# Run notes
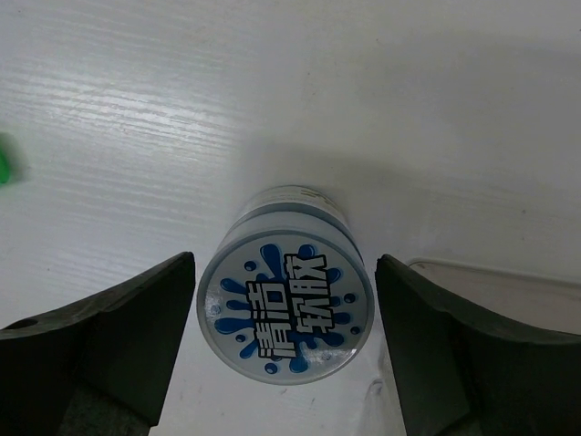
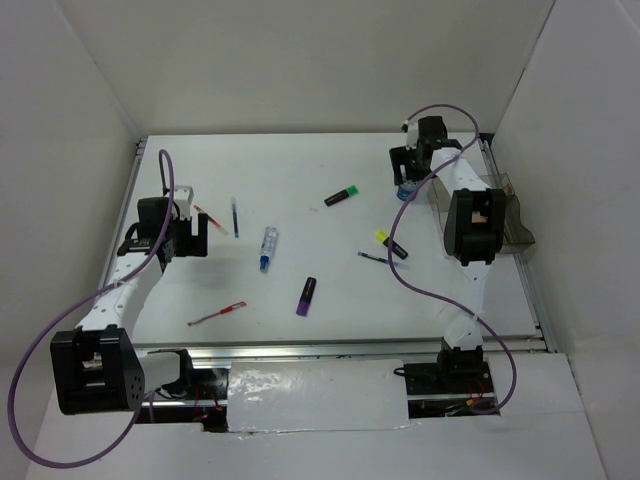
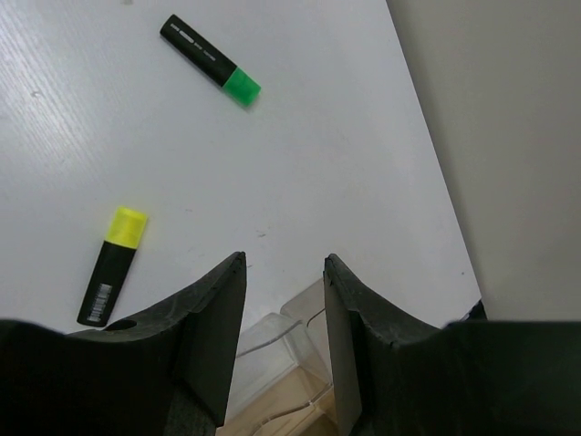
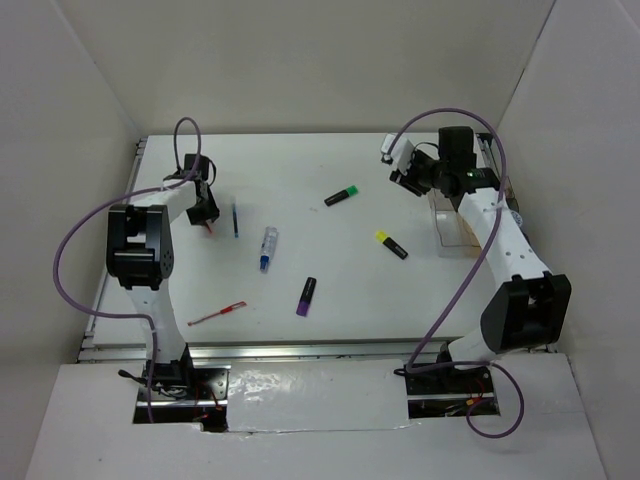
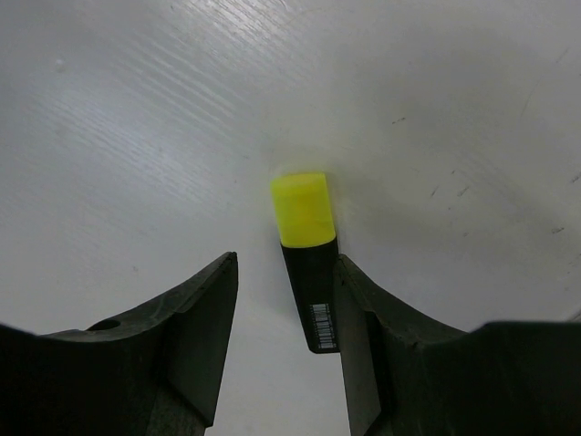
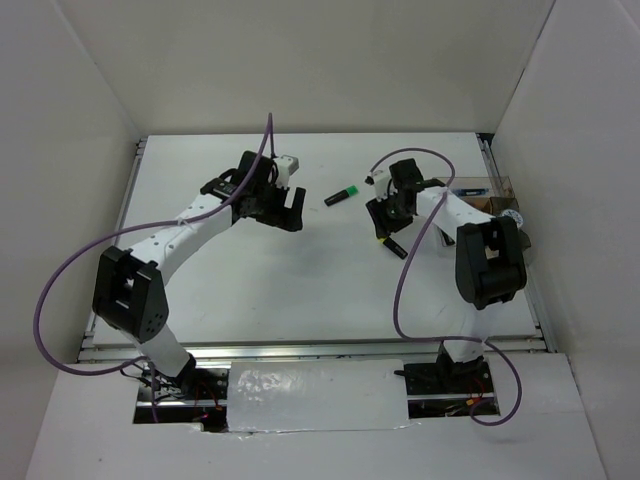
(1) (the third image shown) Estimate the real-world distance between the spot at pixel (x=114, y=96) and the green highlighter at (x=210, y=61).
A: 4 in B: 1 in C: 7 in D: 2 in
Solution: A
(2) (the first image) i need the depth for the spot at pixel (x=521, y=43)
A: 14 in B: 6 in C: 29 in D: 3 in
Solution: B
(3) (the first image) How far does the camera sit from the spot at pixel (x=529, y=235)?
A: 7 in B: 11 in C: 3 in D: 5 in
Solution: A
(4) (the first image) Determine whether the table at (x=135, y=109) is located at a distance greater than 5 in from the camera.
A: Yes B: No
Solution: A
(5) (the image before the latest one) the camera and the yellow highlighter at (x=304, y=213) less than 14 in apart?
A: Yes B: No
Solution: A
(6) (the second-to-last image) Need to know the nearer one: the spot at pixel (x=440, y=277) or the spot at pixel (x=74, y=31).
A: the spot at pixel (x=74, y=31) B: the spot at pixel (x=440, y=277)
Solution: A
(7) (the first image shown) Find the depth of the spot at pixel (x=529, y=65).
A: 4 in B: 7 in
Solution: B
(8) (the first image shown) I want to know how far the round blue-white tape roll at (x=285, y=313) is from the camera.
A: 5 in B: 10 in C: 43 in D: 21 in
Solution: A
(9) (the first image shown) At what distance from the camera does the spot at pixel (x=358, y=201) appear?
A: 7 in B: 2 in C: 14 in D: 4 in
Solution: A
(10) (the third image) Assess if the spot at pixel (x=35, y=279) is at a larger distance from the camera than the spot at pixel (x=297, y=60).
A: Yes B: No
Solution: B
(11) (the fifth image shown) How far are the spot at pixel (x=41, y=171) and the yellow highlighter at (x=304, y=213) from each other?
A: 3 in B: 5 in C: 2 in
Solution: B
